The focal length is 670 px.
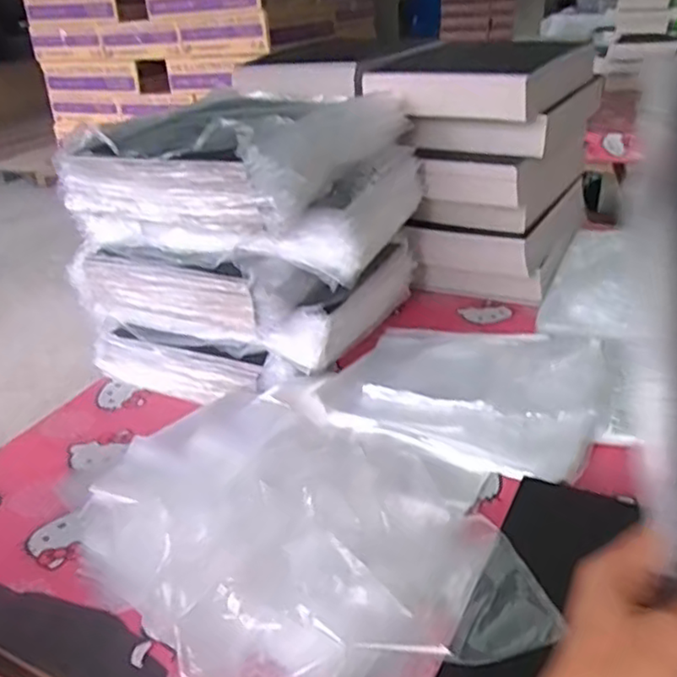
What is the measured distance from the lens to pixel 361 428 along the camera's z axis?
0.835m

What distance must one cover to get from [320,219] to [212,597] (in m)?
0.441

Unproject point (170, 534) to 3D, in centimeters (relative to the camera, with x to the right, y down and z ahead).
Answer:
(-14.6, 17.0, 58.4)

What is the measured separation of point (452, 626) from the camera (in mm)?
528

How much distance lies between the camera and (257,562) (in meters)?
0.567

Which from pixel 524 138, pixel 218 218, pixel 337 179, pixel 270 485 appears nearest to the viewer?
pixel 270 485

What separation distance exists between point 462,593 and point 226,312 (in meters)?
0.420

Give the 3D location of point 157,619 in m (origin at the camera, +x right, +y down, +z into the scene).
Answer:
(-0.142, 0.220, 0.528)

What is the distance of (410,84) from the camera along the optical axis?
1045mm

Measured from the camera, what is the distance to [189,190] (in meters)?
0.754

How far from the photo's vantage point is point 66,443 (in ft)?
2.742

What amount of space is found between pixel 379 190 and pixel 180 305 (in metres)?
0.296

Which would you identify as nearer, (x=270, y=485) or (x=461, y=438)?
(x=270, y=485)

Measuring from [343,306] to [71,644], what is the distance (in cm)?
46.7

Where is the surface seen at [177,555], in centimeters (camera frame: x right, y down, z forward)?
(-13.5, 18.3, 56.8)

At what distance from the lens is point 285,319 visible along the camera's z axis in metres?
0.817

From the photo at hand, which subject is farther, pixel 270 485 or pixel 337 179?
pixel 337 179

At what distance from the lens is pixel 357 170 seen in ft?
2.876

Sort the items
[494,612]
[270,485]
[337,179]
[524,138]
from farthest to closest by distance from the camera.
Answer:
[524,138] → [337,179] → [270,485] → [494,612]

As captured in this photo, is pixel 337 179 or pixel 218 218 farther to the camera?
pixel 337 179

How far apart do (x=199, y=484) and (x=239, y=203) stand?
313mm

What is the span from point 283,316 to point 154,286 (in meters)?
0.165

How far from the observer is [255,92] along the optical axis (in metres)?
1.125
